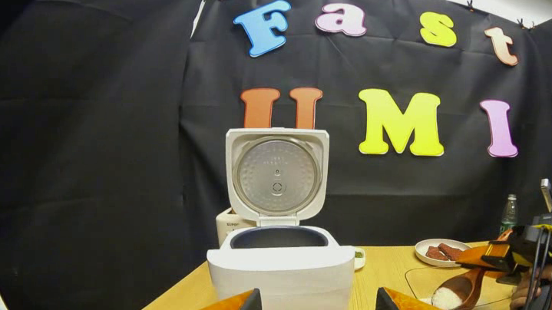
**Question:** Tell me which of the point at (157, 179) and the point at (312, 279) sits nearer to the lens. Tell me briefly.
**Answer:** The nearer one is the point at (312, 279).

